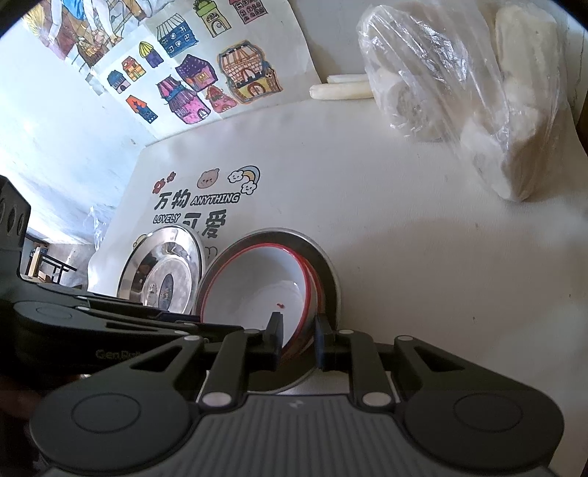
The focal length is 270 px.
<question>what depth is pixel (108, 316) at
Report lengths in centimeters. Leave out the unit.</question>
<answer>10.8</answer>
<question>Check which of pixel (298, 131) and pixel (368, 354) is farther from the camera.</question>
<answer>pixel (298, 131)</answer>
<question>What's the z-distance of pixel (507, 233) from the camera? Report lengths in centimeters. Leave out the unit.</question>
<answer>18.2</answer>
<question>So how far away from us is pixel (76, 330) in this picture? Report lengths in centimeters. Leave out the unit.</question>
<answer>7.5</answer>
<question>Let me know the depth of pixel (469, 160). Report lengths in centimeters. Leave out the unit.</question>
<answer>19.2</answer>
<question>Tell me the distance between pixel (76, 330) and pixel (507, 233). Report lengths in centimeters. Leave out the unit.</question>
<answer>28.8</answer>
